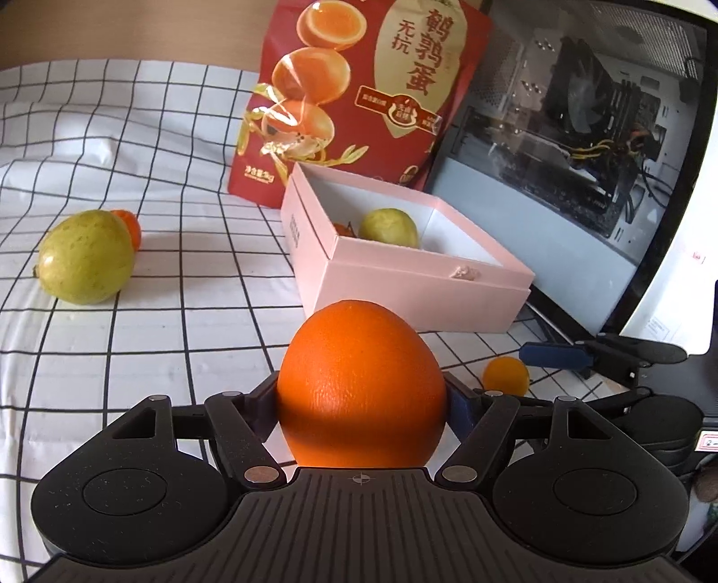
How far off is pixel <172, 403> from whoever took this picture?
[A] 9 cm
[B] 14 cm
[B] 14 cm
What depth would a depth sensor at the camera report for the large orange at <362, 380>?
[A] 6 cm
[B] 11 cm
[B] 11 cm
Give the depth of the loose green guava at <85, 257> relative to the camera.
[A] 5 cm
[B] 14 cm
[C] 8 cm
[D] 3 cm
[B] 14 cm
